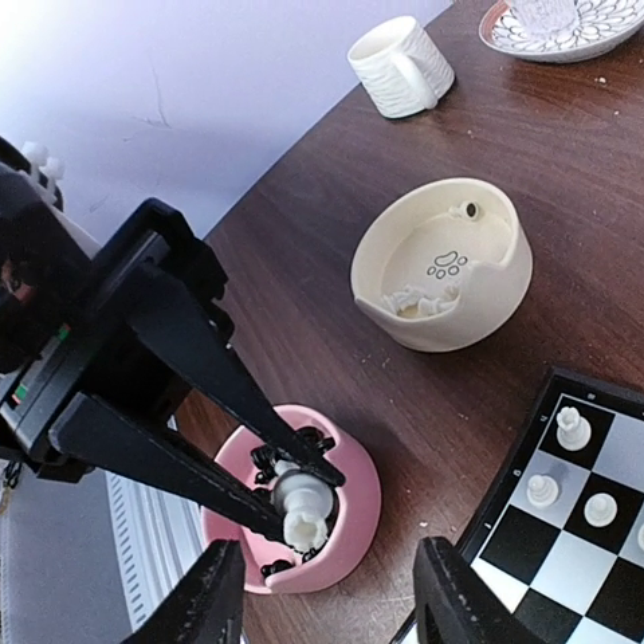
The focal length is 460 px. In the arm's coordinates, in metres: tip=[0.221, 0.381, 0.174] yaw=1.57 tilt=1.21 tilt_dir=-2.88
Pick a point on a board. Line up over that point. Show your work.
Board: pixel (578, 582)
Where the gripper would land: (513, 589)
Gap right in the image ≈ 0.036 m
Gap up in the image ≈ -0.006 m
Image right, in the arm's axes = (cos(yaw), sin(yaw)) = (cos(1.57), sin(1.57)) = (0.001, 1.000)
Image up, in the arm's axes = (-sin(yaw), cos(yaw)) = (-1.000, 0.001)
Move = gap right × image right + gap up × image up = 0.036 × (0.001, 1.000) + (-0.006) × (-1.000, 0.001) = (0.006, 0.036) m
Goal = tip + move = (0.221, 0.381) + (0.006, 0.036) = (0.227, 0.417) m
Distance to move = √(0.006² + 0.036²) = 0.036 m
Lined up before the move (within 0.02 m)? 0.036 ≥ 0.02, so no
